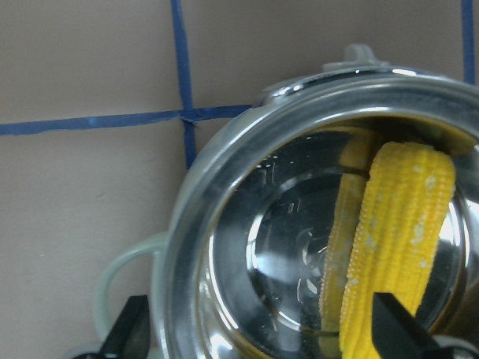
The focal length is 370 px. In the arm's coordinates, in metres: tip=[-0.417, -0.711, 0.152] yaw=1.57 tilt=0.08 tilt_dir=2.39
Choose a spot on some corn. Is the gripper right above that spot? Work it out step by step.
Corn: at (410, 189)
Going straight down, the gripper lands at: (239, 240)
Gap right in the image ≈ 0.100 m
Gap up in the image ≈ 0.041 m
Image right, in the arm's axes = (cos(yaw), sin(yaw)) = (cos(1.57), sin(1.57)) = (0.001, 1.000)
Image up, in the arm's axes = (-sin(yaw), cos(yaw)) = (-1.000, 0.001)
Move = gap right * image right + gap up * image up = 0.100 * (0.001, 1.000) + 0.041 * (-1.000, 0.001) = (-0.041, 0.100) m
Goal = tip + move = (-0.417, -0.711) + (-0.041, 0.100) = (-0.458, -0.611) m
Length of the move = sqrt((-0.041)^2 + 0.100^2) = 0.108 m
Lined up (within 0.02 m)? 0.108 >= 0.02, so no
